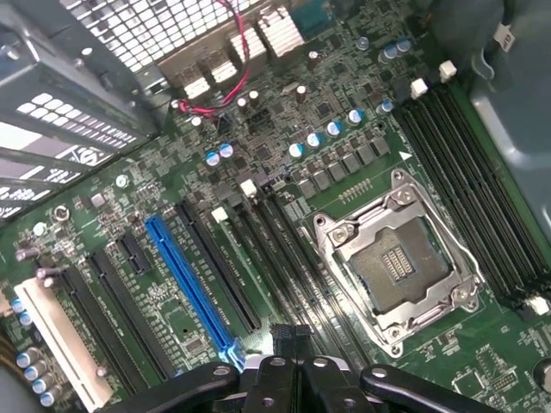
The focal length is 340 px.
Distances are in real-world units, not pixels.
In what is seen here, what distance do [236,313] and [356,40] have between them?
18.3 centimetres

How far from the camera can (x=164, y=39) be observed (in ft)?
0.52

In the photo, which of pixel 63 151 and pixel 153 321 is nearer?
pixel 63 151

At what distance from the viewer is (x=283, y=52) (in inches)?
7.07

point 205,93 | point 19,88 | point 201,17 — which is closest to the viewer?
point 19,88

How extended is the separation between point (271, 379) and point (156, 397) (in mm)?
29

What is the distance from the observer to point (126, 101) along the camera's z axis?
172mm

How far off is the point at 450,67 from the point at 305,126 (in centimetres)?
8.9

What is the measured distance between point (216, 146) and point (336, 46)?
0.316 ft

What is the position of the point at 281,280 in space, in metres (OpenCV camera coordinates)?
(0.004, 0.043, 0.207)

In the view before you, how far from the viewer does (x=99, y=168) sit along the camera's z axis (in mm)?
205

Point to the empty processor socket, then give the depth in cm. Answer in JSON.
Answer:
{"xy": [400, 268], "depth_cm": 21.1}

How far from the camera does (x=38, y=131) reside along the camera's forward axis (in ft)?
0.43

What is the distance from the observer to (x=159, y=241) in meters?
0.20

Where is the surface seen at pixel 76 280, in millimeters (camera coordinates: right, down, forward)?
(-119, 42, 201)

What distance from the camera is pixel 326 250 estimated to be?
20.9 cm

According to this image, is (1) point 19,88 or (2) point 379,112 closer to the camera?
(1) point 19,88

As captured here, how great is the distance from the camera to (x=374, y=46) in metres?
0.21
